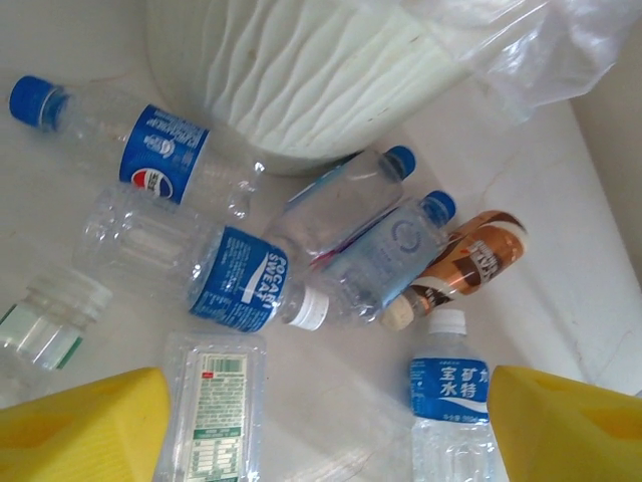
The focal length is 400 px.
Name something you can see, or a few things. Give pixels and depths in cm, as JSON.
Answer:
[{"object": "loose bottles", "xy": [166, 156], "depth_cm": 24.6}]

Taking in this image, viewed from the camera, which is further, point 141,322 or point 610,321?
point 610,321

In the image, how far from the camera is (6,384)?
22.6 cm

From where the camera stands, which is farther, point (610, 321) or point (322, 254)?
point (610, 321)

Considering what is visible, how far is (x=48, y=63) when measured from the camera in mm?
280

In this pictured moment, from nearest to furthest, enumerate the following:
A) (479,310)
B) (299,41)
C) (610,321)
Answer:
(299,41)
(479,310)
(610,321)

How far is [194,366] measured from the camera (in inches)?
8.67

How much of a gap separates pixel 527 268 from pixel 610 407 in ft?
1.438

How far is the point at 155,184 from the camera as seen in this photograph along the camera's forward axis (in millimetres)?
253

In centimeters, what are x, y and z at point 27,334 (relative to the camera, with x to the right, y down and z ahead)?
(-15.4, 4.9, 20.4)

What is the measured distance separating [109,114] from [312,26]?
14.5cm

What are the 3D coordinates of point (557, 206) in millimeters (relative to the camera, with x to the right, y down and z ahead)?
(316, -46, 525)

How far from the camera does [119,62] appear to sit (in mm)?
304

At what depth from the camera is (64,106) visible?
24.2 cm

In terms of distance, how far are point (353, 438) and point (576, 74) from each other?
284mm

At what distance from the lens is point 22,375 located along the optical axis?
0.231 metres

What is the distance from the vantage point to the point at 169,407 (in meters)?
0.096

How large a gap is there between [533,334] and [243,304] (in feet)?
1.156
